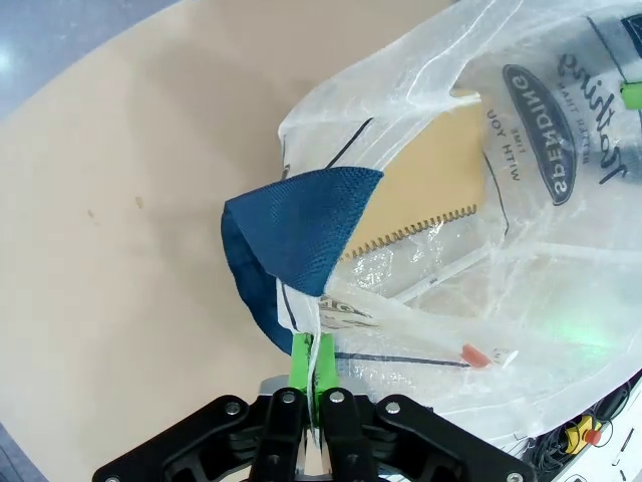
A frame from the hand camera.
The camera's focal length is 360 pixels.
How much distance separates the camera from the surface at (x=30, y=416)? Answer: 32.2 centimeters
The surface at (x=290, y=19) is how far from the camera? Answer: 35.1 centimeters
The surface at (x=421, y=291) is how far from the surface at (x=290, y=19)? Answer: 33.7 centimeters
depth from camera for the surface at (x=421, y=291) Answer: 38.2 centimeters
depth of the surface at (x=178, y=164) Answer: 34.3 centimeters
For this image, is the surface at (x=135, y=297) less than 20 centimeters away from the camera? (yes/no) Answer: no
